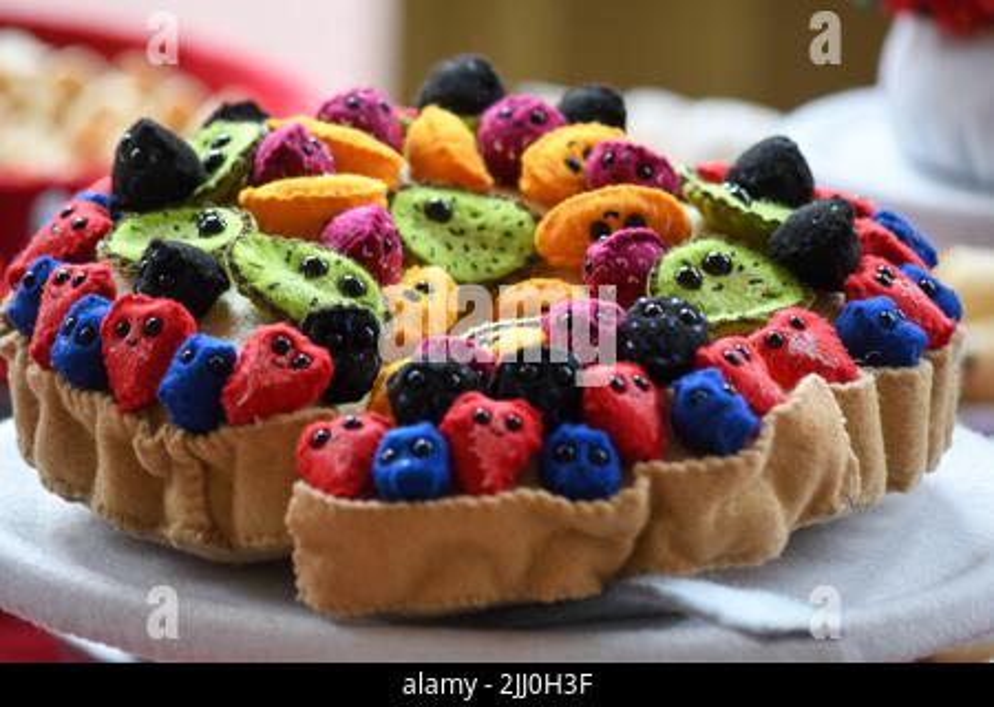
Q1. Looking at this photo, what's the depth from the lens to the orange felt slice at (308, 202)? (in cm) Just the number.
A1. 85.2

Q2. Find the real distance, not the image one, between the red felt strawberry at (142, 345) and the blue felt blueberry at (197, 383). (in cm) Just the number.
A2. 2.4

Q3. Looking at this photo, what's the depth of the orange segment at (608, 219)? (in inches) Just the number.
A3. 33.7

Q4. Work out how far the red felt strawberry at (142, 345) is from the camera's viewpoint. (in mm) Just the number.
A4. 789

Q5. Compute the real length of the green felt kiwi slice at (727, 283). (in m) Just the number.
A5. 0.046

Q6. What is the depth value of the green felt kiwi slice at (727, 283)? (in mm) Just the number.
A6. 832

